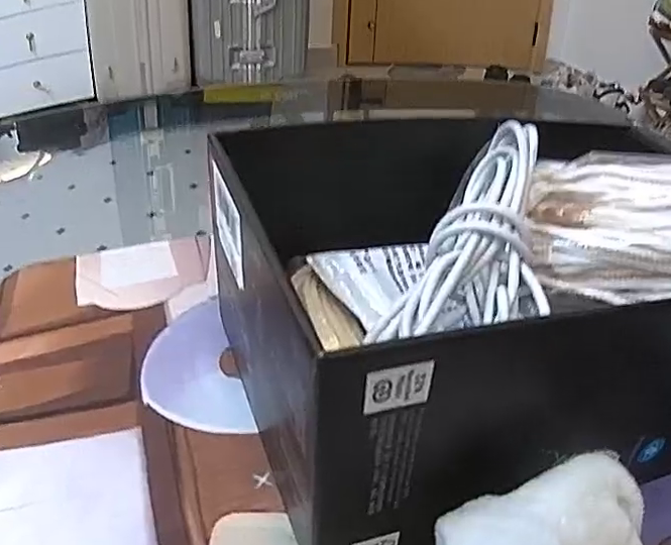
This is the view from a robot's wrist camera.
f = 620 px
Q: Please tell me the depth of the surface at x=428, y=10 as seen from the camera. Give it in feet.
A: 7.7
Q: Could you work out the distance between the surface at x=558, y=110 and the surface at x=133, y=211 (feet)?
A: 1.4
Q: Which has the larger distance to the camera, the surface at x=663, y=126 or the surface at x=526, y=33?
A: surface at x=526, y=33
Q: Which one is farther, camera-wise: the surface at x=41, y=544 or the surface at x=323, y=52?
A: surface at x=323, y=52
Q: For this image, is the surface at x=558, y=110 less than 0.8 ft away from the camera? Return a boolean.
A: False
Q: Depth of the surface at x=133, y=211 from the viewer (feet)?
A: 1.1
